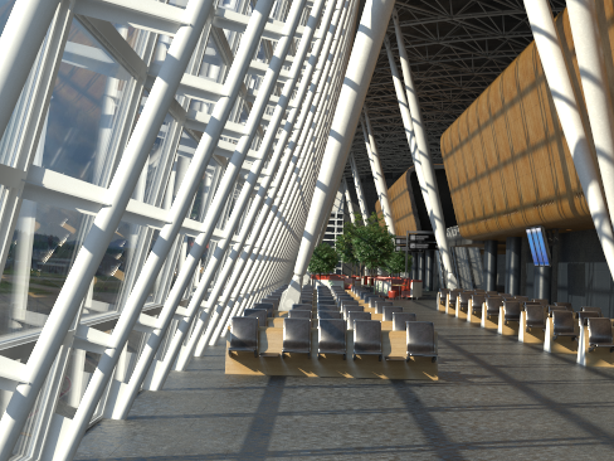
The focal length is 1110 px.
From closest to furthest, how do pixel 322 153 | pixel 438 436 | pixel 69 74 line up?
pixel 69 74 → pixel 438 436 → pixel 322 153

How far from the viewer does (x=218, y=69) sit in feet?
45.7

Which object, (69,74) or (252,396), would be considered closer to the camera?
(69,74)

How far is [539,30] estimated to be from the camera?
2695 cm

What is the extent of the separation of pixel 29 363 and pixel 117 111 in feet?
9.73

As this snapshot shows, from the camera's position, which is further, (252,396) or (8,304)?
(252,396)

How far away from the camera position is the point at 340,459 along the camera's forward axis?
9.73m

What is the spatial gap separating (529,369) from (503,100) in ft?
60.5

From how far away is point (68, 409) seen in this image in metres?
10.1

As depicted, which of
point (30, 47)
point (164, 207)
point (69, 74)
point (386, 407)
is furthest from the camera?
point (386, 407)

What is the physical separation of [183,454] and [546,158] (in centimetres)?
2381

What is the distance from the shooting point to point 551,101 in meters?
29.8

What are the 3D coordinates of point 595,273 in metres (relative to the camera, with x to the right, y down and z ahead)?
(8.94, 1.36, 34.65)

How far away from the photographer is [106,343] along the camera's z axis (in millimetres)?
9084

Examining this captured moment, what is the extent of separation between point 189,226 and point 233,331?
540cm

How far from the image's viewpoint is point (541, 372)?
18.6m

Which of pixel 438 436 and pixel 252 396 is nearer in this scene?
pixel 438 436

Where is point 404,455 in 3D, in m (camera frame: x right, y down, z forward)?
(0.89, 2.04, 10.02)

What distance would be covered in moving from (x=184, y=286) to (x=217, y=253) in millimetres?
2719

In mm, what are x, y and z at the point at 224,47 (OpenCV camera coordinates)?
(-987, -2179, 13342)

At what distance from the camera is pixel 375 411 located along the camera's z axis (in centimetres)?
1301

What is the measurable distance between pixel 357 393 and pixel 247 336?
8.97 ft

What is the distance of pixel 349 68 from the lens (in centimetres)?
2386
